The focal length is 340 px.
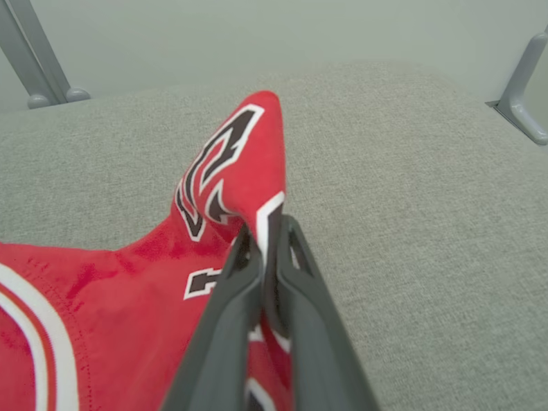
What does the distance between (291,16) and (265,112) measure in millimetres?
567

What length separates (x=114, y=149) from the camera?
26.8 centimetres

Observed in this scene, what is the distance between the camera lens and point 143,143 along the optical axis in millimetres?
275

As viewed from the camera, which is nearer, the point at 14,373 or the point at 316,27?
the point at 14,373

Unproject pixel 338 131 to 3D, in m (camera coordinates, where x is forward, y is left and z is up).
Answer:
(0.289, -0.054, 0.062)

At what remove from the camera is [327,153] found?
267 mm

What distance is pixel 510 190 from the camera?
0.820 ft

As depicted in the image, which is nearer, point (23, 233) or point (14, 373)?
point (14, 373)

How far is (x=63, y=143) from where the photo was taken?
27.7 cm

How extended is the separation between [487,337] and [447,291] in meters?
0.028

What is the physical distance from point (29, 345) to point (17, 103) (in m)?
0.612

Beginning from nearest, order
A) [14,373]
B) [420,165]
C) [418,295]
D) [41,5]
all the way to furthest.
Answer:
1. [14,373]
2. [418,295]
3. [420,165]
4. [41,5]

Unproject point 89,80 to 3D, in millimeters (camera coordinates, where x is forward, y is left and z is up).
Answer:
(590, 329, 225)

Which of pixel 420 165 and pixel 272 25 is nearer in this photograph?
pixel 420 165

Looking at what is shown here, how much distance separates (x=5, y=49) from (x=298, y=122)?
54.0 centimetres

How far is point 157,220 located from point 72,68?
1.672ft

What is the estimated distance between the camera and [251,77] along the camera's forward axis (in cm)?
36.0

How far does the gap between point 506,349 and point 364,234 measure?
9.2 centimetres

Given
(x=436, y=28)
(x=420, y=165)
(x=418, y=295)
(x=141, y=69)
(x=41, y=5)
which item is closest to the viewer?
(x=418, y=295)

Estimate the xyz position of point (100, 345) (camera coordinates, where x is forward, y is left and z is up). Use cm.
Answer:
(15.3, 7.9, -6.4)

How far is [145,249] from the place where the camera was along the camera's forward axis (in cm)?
18.2

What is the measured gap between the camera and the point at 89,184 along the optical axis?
0.240m

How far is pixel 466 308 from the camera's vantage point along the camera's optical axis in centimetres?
18.9
